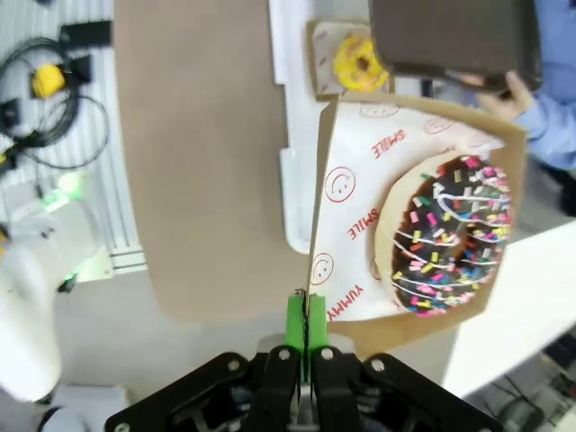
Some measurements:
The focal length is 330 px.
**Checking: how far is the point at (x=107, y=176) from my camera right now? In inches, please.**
The depth is 23.0 inches.

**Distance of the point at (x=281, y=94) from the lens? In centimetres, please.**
Approximately 48.1 centimetres.

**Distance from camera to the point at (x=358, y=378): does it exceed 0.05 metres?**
yes

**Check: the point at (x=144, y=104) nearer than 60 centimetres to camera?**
yes

